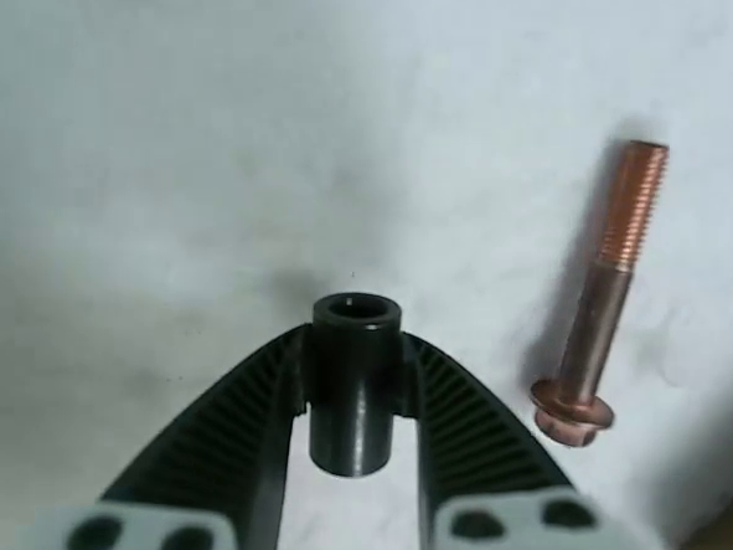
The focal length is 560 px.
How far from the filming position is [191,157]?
131mm

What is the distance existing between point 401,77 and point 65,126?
7.7 cm

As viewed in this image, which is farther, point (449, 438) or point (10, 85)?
point (10, 85)

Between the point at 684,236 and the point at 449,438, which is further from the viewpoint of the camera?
the point at 684,236

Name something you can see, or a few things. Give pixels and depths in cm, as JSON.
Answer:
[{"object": "copper bolt", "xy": [602, 299], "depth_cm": 12.7}, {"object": "black sleeve", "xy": [354, 397], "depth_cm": 12.1}]

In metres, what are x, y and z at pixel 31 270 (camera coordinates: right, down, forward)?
(-0.082, -0.001, 0.141)

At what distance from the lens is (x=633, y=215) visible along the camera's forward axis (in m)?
0.121

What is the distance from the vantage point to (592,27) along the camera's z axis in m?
0.118

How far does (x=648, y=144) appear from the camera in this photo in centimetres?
11.8

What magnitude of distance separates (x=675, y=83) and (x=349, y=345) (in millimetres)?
91

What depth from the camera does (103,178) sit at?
13.4 centimetres

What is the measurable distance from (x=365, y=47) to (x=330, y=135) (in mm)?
20

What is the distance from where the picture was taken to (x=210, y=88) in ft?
0.414

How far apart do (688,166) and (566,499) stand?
8.5 cm

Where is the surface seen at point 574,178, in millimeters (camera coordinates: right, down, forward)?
(48, -22, 127)

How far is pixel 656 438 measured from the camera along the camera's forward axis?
145mm

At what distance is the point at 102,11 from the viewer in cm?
12.3

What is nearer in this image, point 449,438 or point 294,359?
point 449,438
